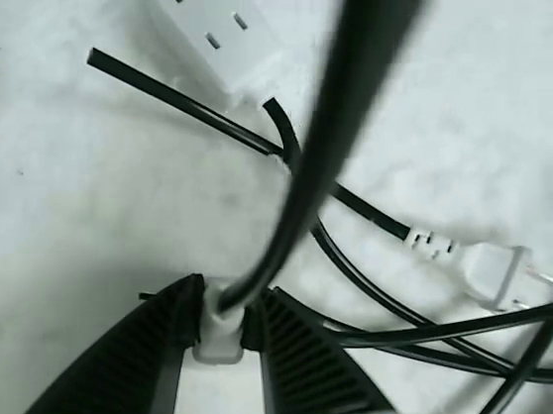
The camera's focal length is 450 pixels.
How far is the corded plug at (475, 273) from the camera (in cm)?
15.3
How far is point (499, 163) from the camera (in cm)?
16.3
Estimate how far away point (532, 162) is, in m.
0.163
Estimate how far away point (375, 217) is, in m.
0.152
